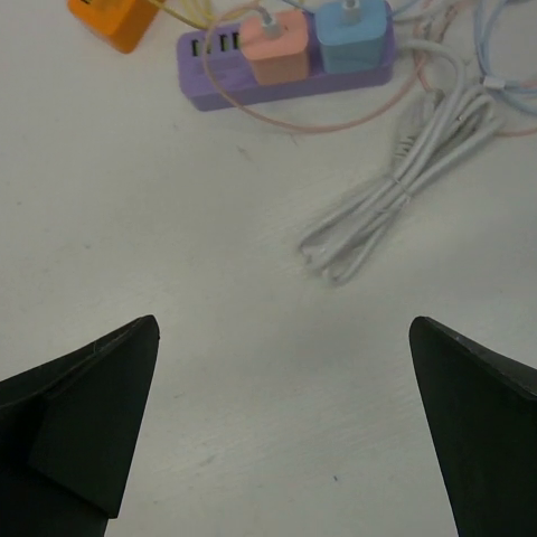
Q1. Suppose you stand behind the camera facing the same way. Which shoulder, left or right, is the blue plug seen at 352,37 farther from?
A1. left

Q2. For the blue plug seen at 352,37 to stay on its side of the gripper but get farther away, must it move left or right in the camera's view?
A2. right

